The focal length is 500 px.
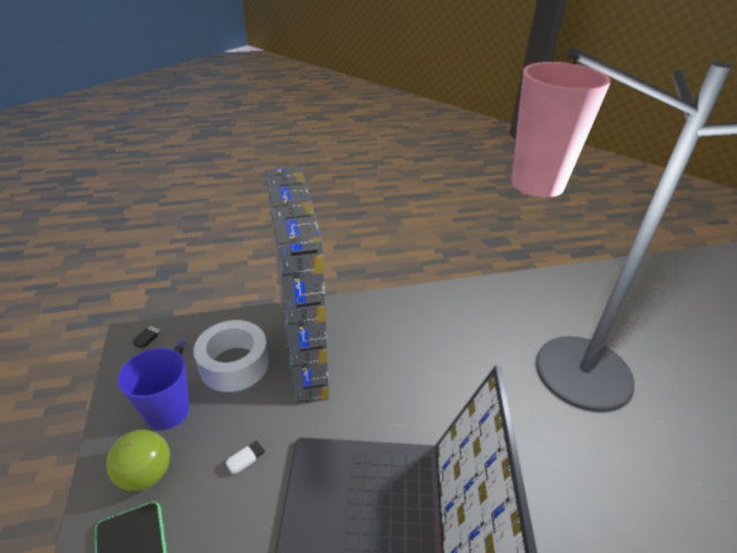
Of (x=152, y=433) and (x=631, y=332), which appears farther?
(x=631, y=332)

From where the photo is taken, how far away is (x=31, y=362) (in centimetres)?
176.8

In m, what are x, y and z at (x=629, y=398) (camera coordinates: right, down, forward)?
(0.414, 0.193, 0.802)

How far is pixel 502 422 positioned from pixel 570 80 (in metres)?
0.365

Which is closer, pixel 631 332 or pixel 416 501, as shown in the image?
pixel 416 501

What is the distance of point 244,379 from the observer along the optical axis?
31.52 inches

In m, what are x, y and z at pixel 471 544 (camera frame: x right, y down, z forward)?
(0.112, 0.292, 0.550)

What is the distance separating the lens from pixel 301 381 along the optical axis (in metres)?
0.757

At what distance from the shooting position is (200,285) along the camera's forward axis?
210.8 centimetres

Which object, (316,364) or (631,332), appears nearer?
(316,364)

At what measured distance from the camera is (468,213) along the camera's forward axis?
8.492ft

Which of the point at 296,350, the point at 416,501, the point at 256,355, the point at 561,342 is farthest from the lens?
the point at 561,342

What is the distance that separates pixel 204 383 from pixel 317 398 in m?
0.189

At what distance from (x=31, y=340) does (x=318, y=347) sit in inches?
63.94

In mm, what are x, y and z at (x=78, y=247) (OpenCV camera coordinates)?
(-1315, -133, 2292)

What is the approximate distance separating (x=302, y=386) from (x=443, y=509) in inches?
10.46

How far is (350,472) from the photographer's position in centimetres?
69.2

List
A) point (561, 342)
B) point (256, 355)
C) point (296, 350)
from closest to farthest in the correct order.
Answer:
point (296, 350) → point (256, 355) → point (561, 342)

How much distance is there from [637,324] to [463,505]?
56.1 cm

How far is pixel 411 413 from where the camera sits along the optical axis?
0.784 m

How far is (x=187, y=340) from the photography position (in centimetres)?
89.1

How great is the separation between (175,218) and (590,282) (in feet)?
6.711

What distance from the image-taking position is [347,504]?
2.161ft
